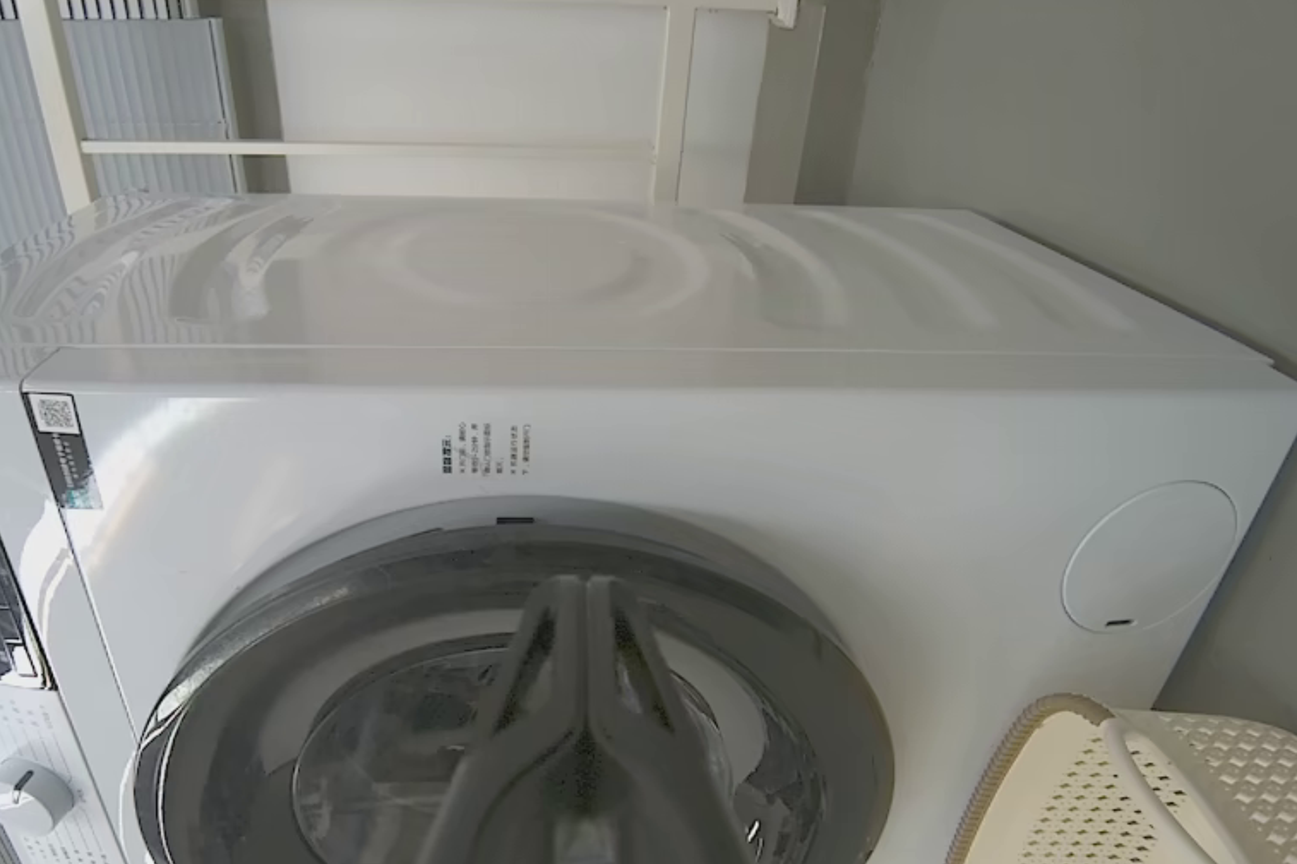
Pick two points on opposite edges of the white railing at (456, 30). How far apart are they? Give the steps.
Physical span ≈ 77.3 cm
Edges: (23, 30), (694, 30)
Span in the image = 694 - 23 = 671 px
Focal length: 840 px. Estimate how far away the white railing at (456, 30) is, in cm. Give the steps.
Depth = focal length · physical span / span in the image = 840 · 77.3 / 671 = 96.8 cm
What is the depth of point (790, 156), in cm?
107.5
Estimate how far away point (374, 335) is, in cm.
44.8
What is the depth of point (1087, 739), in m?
0.51
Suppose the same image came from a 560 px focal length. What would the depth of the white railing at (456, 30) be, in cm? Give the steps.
Depth = focal length · physical span / span in the image = 560 · 77.3 / 671 = 64.5 cm
